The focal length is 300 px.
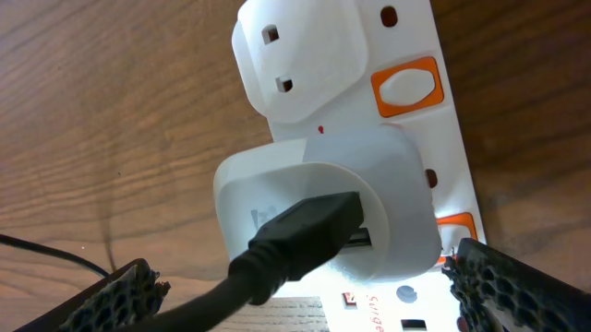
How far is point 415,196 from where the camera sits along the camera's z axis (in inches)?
2.91

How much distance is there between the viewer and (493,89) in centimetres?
10.8

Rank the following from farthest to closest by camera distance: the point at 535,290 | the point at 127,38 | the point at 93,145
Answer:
the point at 93,145 → the point at 127,38 → the point at 535,290

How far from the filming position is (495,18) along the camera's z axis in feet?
0.342

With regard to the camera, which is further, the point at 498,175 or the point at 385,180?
the point at 498,175

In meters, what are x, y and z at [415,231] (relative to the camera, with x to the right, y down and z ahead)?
(0.031, 0.017, 0.075)

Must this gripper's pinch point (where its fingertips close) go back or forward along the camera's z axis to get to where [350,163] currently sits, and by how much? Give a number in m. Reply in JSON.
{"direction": "back", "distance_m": 0.018}

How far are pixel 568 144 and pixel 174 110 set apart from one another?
0.177 metres

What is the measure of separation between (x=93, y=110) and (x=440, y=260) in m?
0.215

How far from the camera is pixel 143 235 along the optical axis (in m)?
0.201

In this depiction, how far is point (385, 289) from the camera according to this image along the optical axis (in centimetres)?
11.4

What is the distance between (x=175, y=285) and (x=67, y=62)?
16.4 centimetres

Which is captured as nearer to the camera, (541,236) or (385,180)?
(385,180)

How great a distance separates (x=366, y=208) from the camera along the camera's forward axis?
75 mm

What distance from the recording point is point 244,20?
112mm

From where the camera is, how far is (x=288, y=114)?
0.111 m

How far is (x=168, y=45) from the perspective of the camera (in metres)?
0.162

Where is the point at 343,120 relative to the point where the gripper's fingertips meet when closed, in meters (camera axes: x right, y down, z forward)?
(0.018, -0.050, 0.010)

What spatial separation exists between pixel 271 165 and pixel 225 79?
0.084 meters

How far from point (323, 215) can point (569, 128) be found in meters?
0.102

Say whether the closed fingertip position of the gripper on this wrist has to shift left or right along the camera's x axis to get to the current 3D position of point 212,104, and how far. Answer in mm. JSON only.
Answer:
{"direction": "left", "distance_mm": 42}

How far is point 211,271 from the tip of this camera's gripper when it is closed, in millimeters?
106

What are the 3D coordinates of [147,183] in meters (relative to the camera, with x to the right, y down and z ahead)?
(-0.092, 0.012, 0.189)

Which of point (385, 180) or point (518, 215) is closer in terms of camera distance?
point (385, 180)

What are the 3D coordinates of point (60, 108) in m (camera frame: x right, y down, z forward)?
(-0.162, -0.039, 0.207)

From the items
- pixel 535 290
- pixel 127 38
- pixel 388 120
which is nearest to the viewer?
pixel 535 290

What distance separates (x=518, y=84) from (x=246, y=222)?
0.349ft
